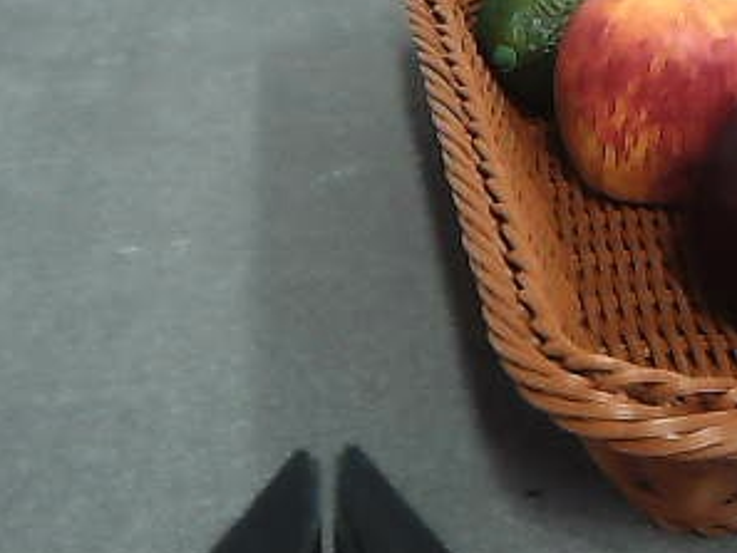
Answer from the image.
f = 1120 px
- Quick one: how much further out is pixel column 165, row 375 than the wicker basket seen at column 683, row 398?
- roughly 10.0 cm
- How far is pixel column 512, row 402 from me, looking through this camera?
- roughly 30.3 cm
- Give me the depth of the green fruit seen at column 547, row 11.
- roughly 38.0 cm
